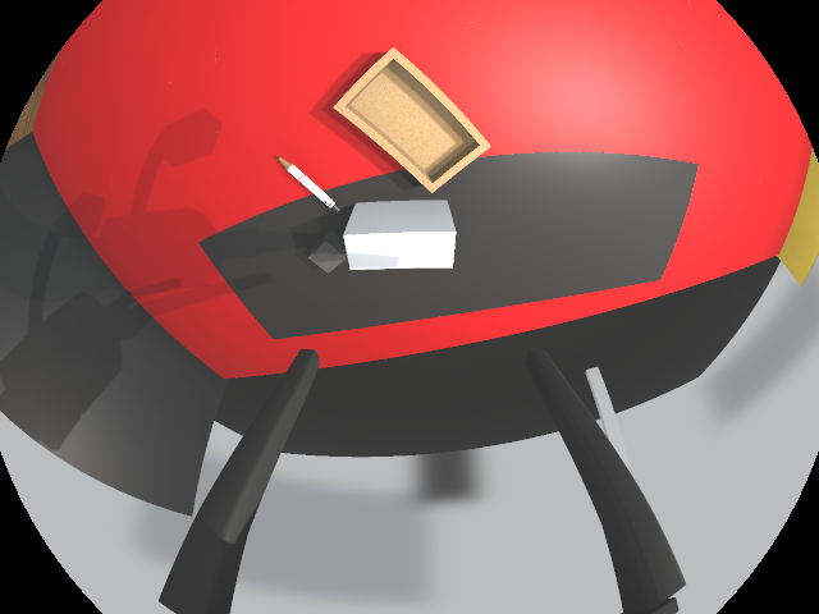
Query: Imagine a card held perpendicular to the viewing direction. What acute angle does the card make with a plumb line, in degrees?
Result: approximately 44 deg
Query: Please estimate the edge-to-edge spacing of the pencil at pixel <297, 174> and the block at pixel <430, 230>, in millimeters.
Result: approximately 15 mm
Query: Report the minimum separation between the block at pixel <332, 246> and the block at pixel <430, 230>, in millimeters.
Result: approximately 21 mm
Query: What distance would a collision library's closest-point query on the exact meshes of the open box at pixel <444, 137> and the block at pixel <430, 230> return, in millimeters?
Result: approximately 18 mm
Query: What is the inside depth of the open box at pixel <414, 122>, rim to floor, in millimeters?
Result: approximately 19 mm
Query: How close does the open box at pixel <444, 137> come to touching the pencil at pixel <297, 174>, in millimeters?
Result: approximately 72 mm
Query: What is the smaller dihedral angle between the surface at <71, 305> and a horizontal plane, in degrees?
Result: approximately 90 deg
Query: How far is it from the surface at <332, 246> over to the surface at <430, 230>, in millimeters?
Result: approximately 113 mm
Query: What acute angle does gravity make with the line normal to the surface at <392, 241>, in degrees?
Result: approximately 0 deg
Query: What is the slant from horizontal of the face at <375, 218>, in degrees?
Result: approximately 90 deg
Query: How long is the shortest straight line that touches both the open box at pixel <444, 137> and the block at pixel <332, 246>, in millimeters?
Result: approximately 111 mm
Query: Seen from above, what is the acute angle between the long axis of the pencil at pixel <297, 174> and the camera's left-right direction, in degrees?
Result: approximately 51 deg
